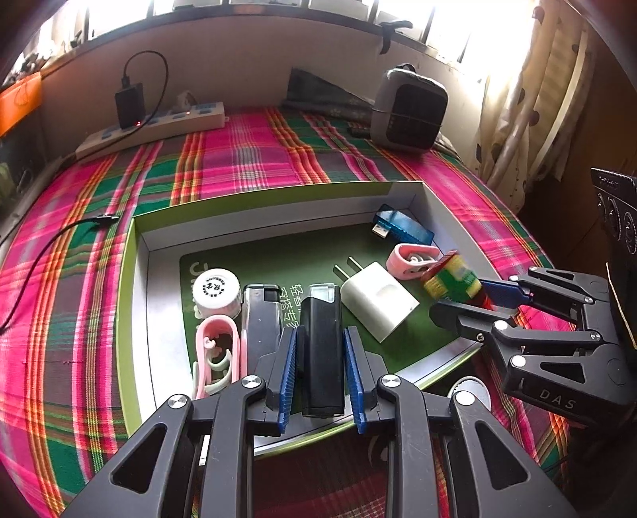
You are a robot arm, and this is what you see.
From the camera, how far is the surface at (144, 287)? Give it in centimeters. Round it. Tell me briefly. The depth is 13 centimeters.
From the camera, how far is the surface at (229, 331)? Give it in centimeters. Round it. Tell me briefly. The depth is 12 centimeters.
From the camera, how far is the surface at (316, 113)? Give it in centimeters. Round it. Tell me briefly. The depth is 39 centimeters.
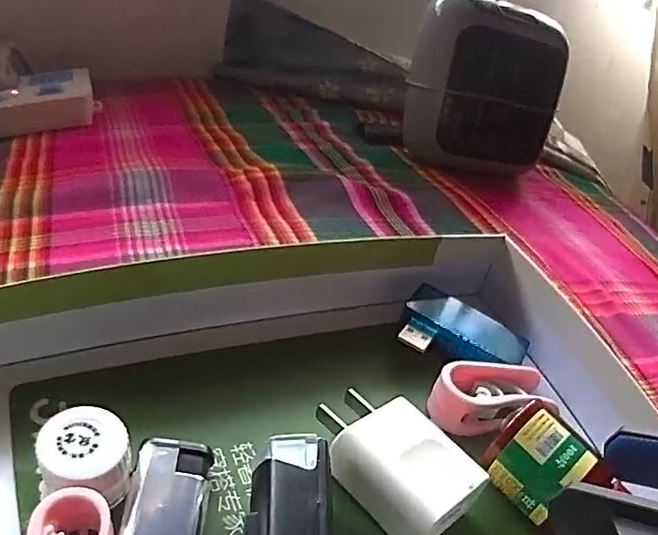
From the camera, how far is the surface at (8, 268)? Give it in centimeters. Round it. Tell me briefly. The depth is 22 centimeters.
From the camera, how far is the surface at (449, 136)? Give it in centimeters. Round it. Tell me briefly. The depth is 39 centimeters.
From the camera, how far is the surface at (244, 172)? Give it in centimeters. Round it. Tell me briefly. The depth is 33 centimeters.
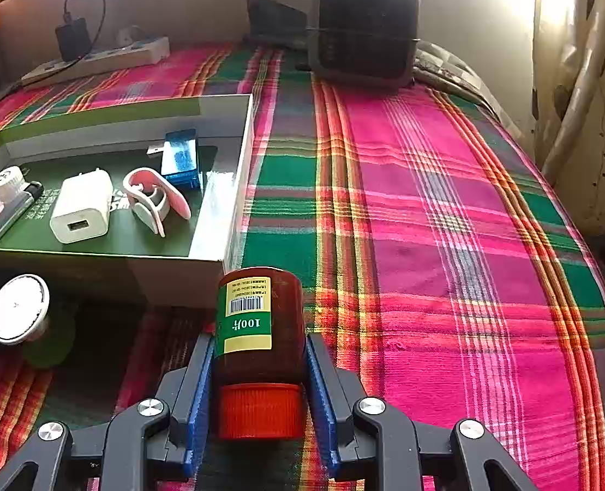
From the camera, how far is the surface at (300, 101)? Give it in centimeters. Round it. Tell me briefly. The depth is 30 centimeters.
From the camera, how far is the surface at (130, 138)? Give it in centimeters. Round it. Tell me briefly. The depth is 22 centimeters.
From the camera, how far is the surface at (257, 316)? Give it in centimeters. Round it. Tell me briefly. The depth is 10 centimeters.
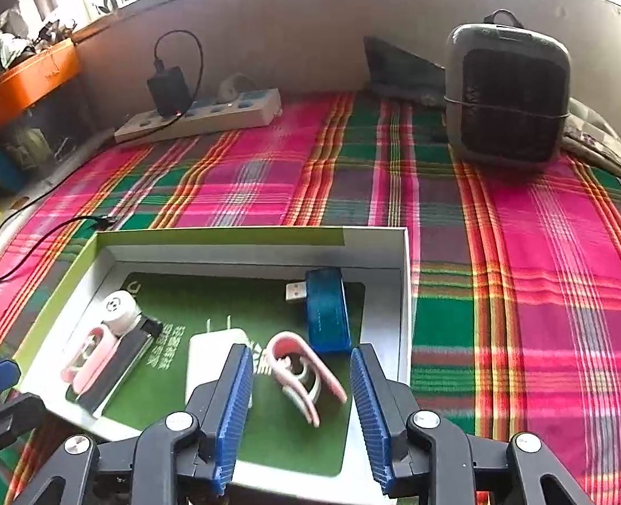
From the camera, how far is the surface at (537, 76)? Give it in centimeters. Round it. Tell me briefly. The depth is 22 centimeters.
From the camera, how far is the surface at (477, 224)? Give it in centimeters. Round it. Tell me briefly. The depth is 24 centimeters.
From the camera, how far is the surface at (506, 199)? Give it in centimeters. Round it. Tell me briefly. The depth is 26 centimeters.
